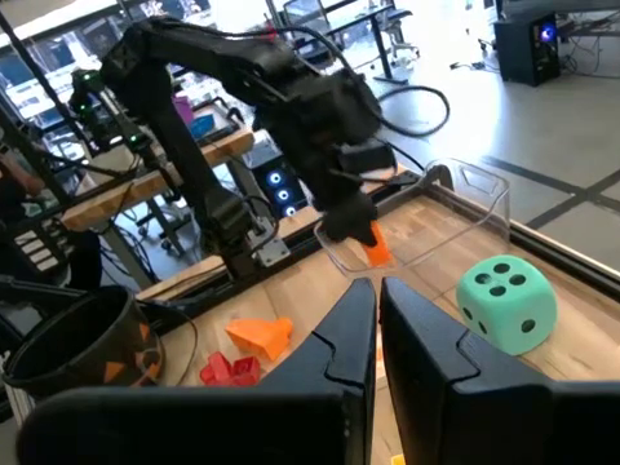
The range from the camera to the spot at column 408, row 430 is 81 mm.
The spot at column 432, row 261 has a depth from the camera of 576 mm.
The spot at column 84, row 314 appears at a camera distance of 675 mm.
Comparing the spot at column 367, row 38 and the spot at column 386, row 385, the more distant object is the spot at column 367, row 38.
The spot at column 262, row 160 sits 2492 mm from the camera.
